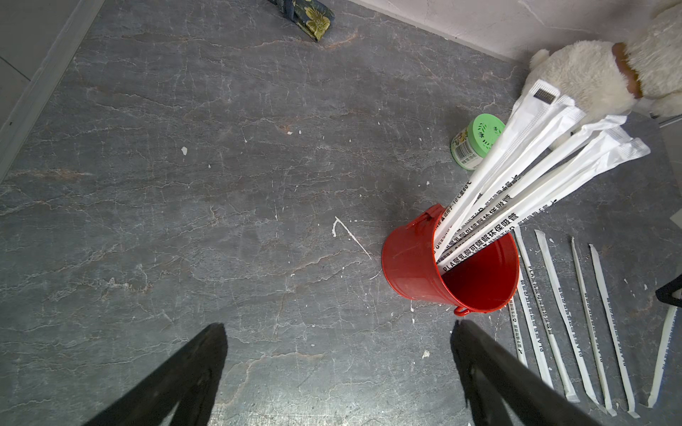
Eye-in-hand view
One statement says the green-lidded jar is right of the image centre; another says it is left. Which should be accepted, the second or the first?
the first
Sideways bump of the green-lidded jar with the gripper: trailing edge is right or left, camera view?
left
